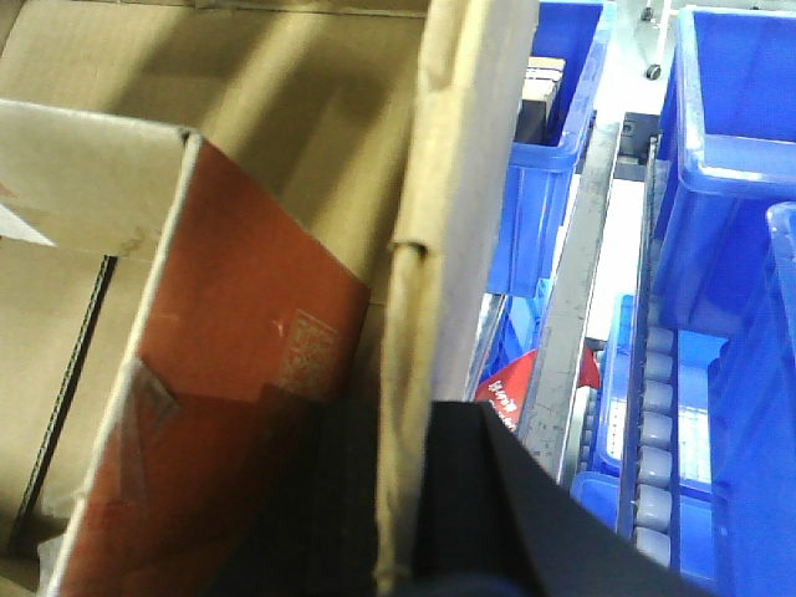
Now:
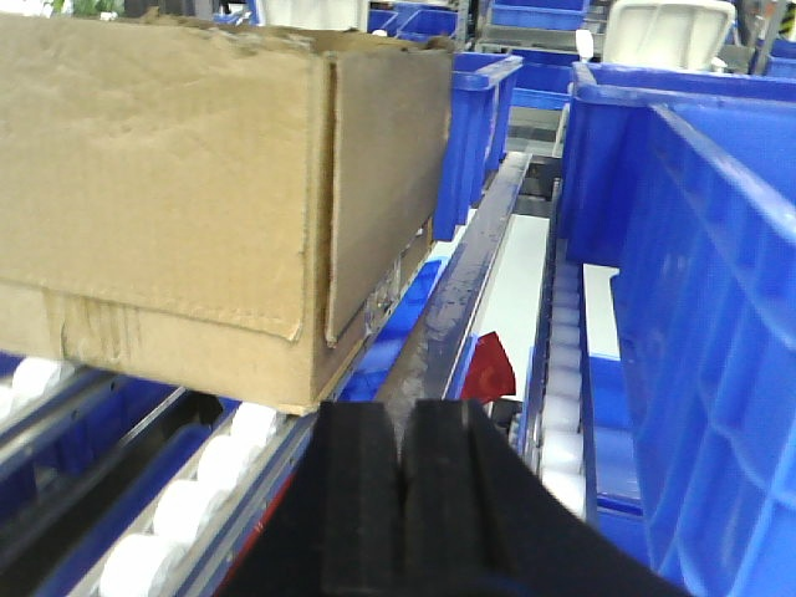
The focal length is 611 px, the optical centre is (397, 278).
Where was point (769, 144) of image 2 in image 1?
out of view
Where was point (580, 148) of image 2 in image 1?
[679, 228]
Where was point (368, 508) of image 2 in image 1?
on the gripper
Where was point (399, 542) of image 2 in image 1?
on the gripper
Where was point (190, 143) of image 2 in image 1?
hidden
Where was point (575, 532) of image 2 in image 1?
on the gripper
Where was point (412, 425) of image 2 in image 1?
on the gripper
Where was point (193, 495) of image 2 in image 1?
out of view
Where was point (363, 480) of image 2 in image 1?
on the gripper
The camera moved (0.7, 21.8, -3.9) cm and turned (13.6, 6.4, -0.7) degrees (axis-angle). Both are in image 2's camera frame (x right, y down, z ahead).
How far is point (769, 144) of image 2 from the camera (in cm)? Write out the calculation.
Match in image 1: out of view, so can't triangulate
Depth by eye ≈ 50.8 cm
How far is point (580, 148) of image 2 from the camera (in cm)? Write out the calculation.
Match in image 1: (679, 228)
Lens distortion: small
Corrected for the turn = (679, 228) rotated by (-13.6, -6.4, 0.7) degrees = (602, 376)
Parallax in y = 376 - 148 = 228 px
Pixels from centre = 376 - 278 = 98 px
Depth = (focal length × move down - pixels from centre × move ahead) / parallax = (611 × 21.8 - 98 × (-3.9)) / 228 = (13319.8 - (-382.2)) / 228 = 13702 / 228 = 60.1 cm
